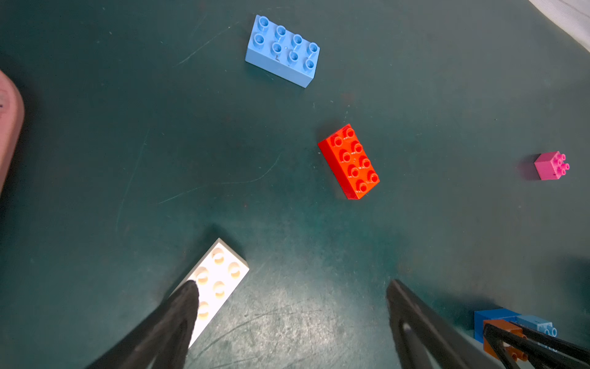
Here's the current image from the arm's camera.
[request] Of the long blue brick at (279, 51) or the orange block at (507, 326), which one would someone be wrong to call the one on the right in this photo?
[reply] the long blue brick
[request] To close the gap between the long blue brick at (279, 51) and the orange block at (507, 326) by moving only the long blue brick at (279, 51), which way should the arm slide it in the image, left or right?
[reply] right
